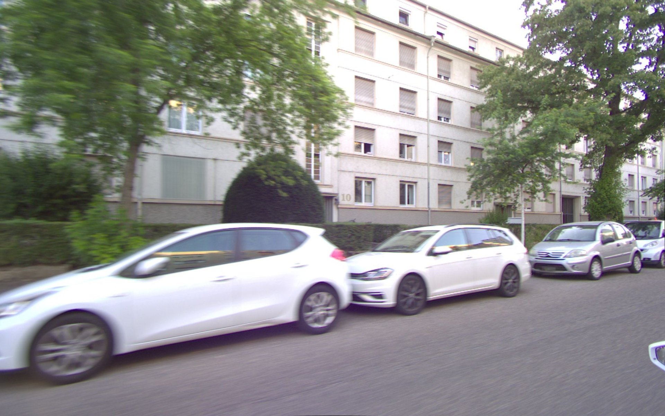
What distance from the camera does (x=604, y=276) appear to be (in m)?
8.98

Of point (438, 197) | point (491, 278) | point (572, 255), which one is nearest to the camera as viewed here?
point (491, 278)

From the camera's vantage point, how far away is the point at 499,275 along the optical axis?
6865mm

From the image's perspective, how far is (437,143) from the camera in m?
24.8

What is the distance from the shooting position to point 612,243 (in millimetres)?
9508

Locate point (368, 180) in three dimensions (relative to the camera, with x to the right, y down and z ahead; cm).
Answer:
(217, -185, 2216)

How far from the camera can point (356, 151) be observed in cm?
2118

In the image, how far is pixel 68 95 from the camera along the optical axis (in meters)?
5.22

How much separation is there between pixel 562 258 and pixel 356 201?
13252mm

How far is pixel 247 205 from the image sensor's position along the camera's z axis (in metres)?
11.7

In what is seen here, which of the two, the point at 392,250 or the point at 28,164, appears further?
the point at 28,164

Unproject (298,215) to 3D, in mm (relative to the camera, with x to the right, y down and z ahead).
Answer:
(-1269, 179, 11964)

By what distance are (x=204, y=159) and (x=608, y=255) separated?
15902 millimetres

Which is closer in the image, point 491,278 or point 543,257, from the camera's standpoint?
point 491,278

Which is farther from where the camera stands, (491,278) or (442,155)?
(442,155)

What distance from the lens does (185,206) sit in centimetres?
1593

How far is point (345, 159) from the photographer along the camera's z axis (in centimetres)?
2053

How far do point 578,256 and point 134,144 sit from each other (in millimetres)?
11253

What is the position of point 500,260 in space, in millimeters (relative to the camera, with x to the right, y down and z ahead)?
(3260, 938, 6733)

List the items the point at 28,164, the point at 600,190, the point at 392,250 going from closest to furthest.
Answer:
the point at 392,250
the point at 28,164
the point at 600,190

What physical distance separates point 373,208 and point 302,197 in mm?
10079

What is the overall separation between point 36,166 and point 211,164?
7635 millimetres

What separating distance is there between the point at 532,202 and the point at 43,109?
33.5m
